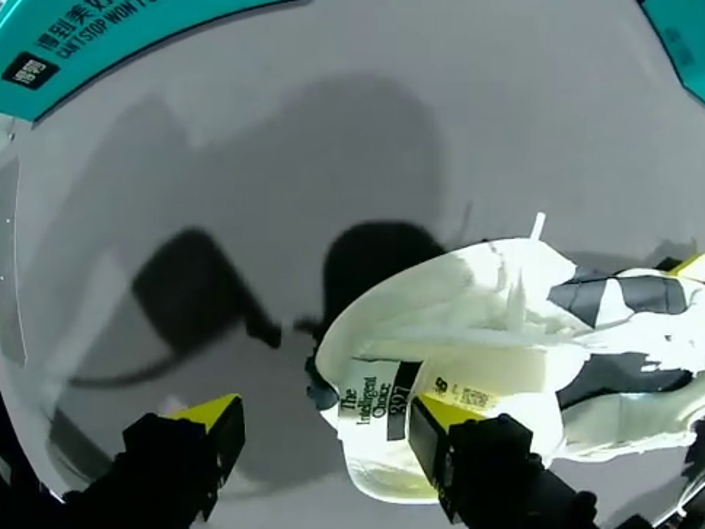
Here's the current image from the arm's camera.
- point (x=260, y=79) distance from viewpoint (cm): 17
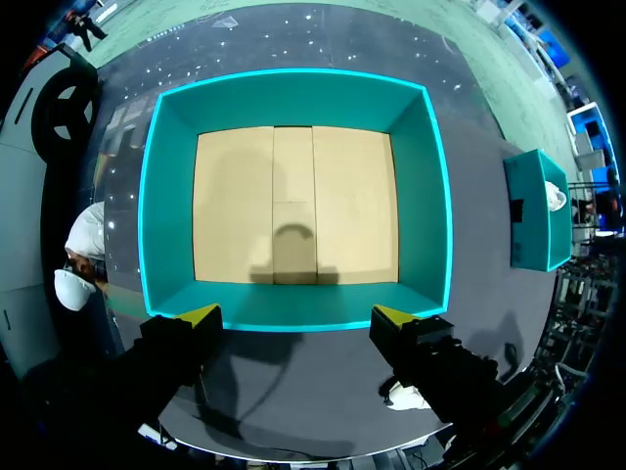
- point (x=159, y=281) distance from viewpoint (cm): 22
